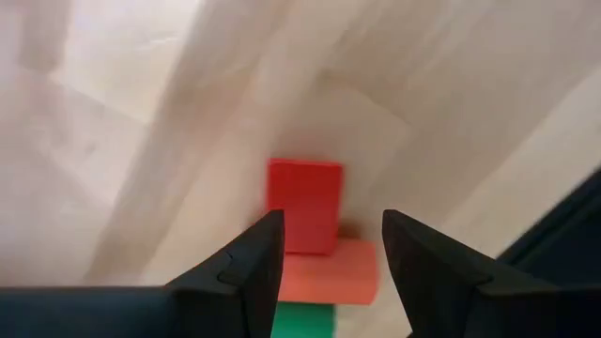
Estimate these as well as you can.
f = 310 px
To face the red block at pixel [305, 201] head-on, the hand should translate 0.9 cm left and 0.4 cm up.
The forward offset of the red block at pixel [305, 201] from the gripper's fingertips along the tool axis is 1.2 cm.
